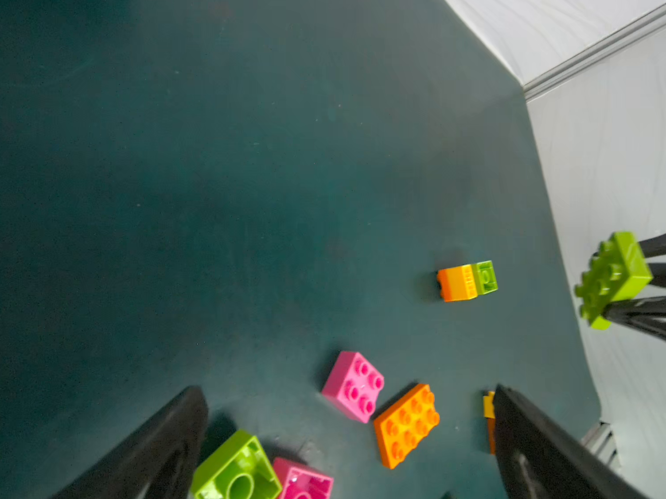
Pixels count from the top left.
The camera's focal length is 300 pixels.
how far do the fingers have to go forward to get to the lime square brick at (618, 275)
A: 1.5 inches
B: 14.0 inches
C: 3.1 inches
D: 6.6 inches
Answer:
C
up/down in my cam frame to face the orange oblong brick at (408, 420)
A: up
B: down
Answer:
B
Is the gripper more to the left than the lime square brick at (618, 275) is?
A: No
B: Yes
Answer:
B
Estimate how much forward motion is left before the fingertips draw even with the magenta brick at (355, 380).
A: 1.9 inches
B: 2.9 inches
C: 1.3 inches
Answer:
B
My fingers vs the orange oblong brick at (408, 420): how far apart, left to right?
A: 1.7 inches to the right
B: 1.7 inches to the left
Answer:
A
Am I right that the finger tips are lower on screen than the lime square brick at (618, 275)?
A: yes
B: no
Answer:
A
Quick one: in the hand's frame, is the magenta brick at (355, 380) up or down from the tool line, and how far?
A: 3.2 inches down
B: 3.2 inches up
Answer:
A
